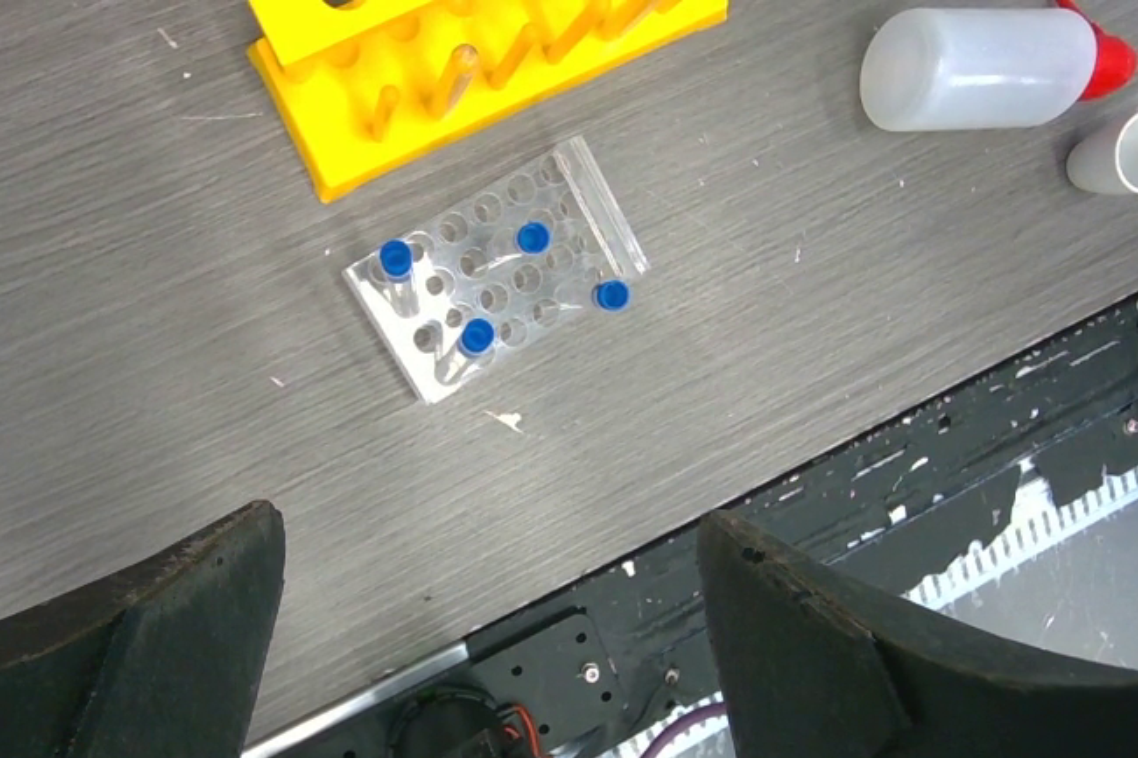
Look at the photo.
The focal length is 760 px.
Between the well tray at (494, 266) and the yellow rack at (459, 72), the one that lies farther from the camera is the well tray.
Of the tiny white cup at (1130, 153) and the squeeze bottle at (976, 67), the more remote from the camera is the tiny white cup.
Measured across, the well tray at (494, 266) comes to 8 centimeters.
